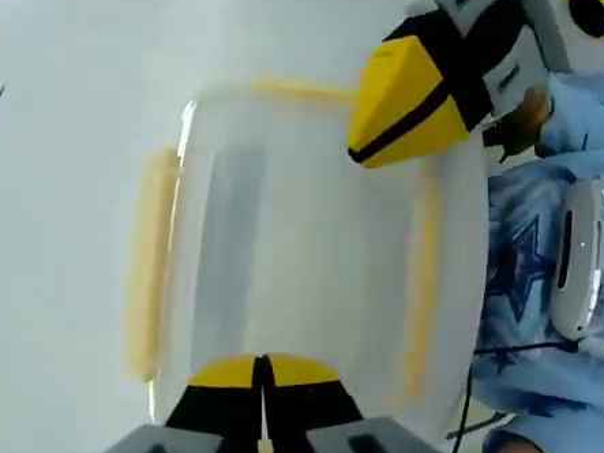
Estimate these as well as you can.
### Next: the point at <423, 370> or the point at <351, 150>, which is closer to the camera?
the point at <351, 150>

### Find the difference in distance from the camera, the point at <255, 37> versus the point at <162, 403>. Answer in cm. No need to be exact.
5 cm

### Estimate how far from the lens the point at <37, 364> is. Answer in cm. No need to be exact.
16 cm

